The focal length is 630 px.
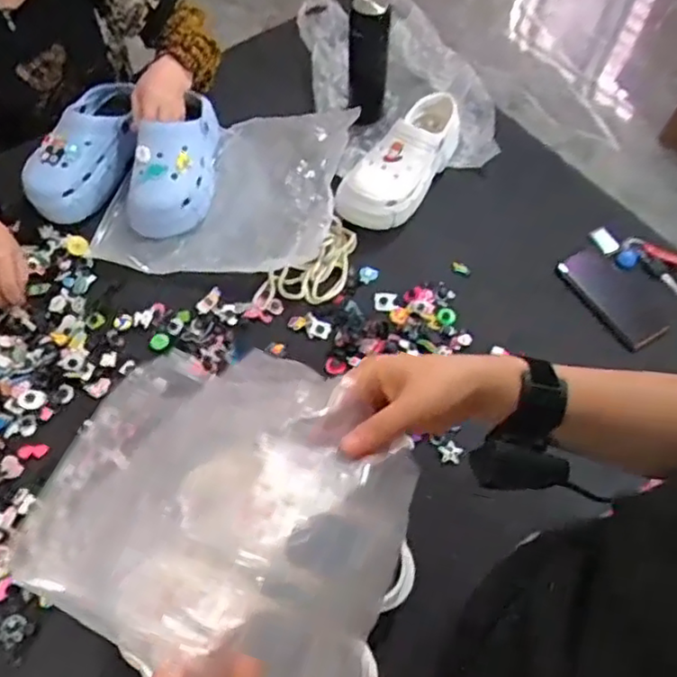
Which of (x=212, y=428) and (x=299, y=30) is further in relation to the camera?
(x=299, y=30)

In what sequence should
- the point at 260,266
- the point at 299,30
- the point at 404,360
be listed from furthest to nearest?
1. the point at 299,30
2. the point at 260,266
3. the point at 404,360

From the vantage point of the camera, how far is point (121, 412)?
2.645ft

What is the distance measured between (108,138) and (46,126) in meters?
0.258

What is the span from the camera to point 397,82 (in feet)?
4.188

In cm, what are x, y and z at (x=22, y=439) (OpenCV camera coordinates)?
(-39.7, 12.8, 79.4)

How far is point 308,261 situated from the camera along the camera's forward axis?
0.895 meters

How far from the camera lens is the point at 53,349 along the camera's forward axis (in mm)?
845

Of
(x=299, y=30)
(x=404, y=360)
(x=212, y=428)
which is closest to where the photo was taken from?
(x=404, y=360)

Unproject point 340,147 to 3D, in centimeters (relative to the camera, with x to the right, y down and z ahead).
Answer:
(0.3, -29.0, 95.4)

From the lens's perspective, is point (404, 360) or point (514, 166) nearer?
point (404, 360)

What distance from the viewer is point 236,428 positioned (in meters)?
0.792

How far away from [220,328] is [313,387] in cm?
45.8

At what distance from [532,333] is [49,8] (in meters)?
0.911

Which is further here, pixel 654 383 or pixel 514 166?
pixel 514 166

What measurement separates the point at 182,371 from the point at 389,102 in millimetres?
633

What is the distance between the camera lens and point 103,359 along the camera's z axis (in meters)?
0.847

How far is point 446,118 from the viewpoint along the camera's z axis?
3.431 feet

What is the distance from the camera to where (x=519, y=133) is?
1015 mm

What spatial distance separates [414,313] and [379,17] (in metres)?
0.465

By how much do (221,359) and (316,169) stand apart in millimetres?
307

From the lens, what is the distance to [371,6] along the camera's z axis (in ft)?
3.047

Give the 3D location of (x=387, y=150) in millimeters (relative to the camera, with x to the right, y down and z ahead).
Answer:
(72, -275, 922)
